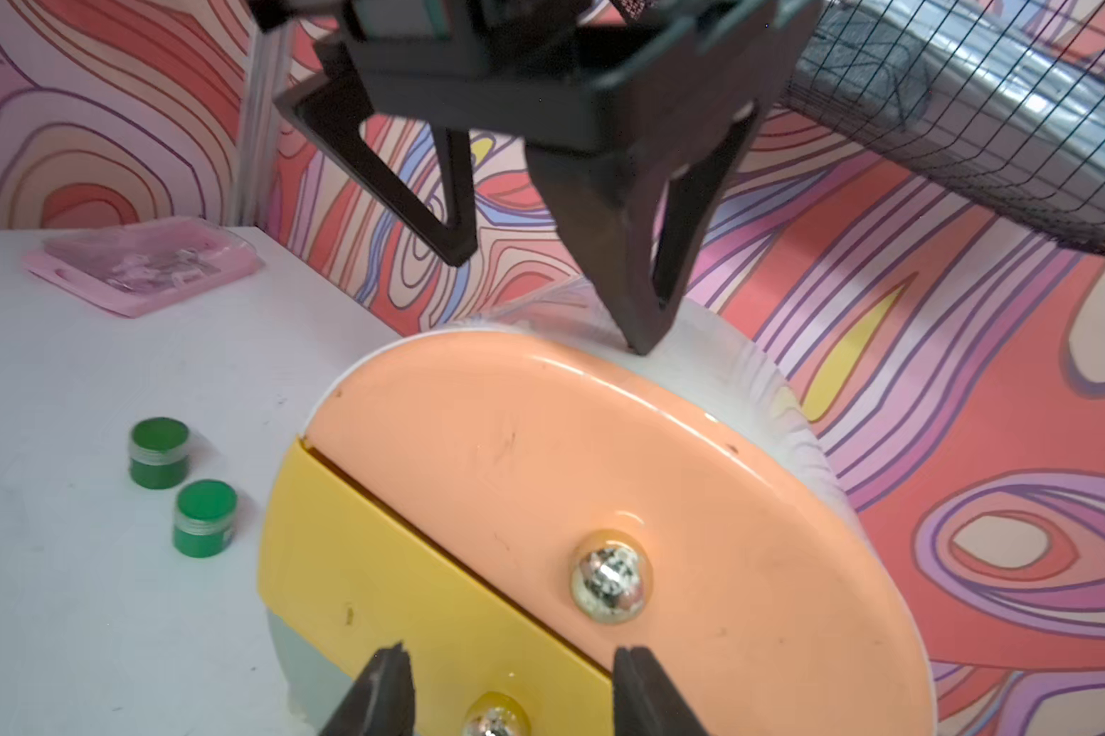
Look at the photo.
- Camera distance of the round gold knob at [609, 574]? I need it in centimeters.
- 12.9 cm.
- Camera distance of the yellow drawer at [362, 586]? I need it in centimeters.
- 16.7 cm.
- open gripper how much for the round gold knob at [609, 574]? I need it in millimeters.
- 22 mm.
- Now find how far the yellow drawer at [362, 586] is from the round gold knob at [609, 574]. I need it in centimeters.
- 8.9 cm.
